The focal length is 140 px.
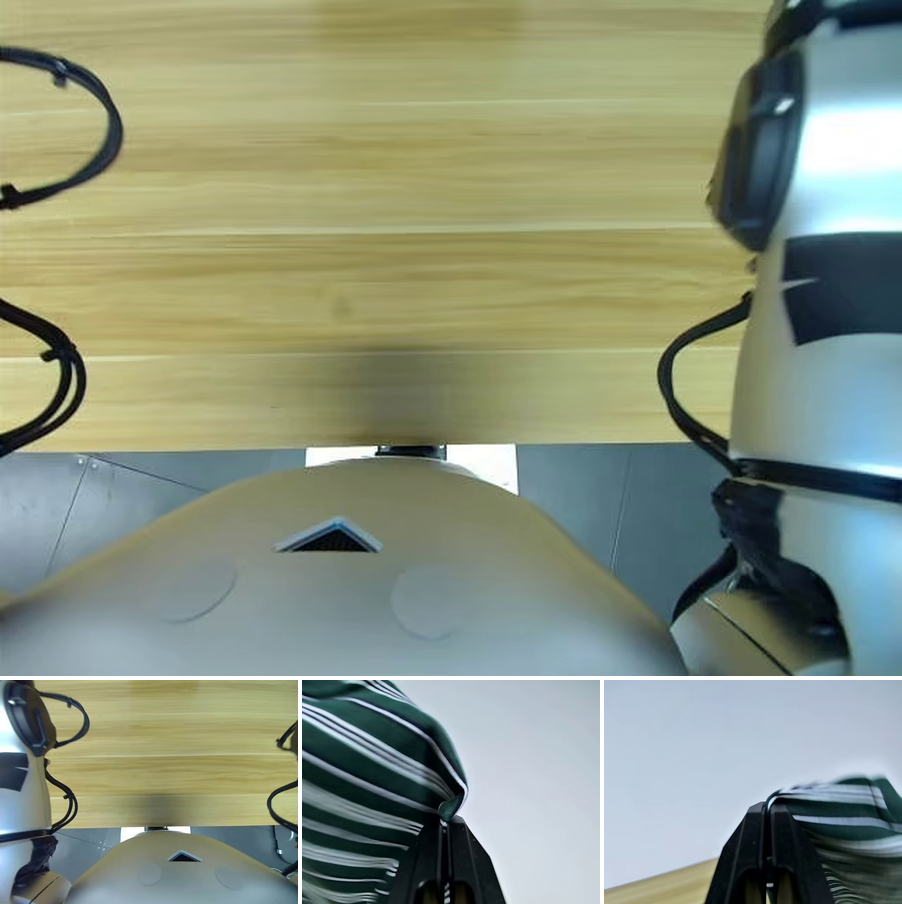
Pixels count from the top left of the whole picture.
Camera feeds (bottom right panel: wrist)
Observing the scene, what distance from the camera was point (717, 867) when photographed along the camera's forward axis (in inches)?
2.26

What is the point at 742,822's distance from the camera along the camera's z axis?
0.229 ft

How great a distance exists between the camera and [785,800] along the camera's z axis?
81 mm

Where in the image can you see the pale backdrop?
(696, 750)

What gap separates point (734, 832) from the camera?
0.065 meters
